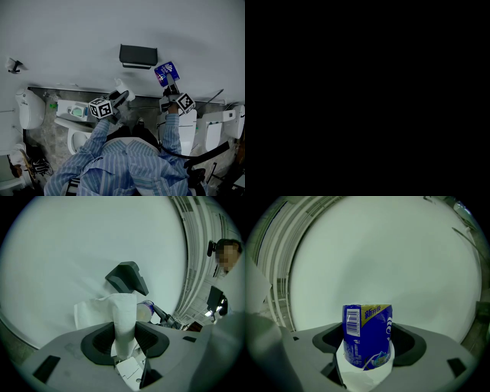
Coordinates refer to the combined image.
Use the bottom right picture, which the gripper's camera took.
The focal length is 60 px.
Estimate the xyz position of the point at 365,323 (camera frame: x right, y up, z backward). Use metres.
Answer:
(-0.002, -0.034, -0.064)

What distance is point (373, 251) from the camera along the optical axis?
18.5cm

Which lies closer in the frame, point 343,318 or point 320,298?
point 343,318

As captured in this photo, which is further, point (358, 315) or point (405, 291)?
point (405, 291)

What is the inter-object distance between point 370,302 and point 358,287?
0.072 metres

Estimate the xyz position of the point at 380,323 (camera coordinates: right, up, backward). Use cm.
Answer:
(1.5, -3.5, -6.4)

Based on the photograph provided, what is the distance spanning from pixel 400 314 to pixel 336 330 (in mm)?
194

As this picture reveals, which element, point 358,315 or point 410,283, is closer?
point 358,315

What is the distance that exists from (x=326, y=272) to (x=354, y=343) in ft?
1.064

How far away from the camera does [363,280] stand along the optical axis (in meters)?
0.204

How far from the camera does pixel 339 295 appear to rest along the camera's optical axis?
0.238 meters

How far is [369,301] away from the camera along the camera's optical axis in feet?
0.671

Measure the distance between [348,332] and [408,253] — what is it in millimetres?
272

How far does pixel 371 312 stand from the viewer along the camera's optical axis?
0.066 metres

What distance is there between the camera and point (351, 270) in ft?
0.700

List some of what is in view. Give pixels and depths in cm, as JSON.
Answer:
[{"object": "new roll", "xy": [367, 336], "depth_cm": 6.1}]

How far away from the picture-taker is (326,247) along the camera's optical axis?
0.254 metres

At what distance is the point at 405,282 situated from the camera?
0.547 feet
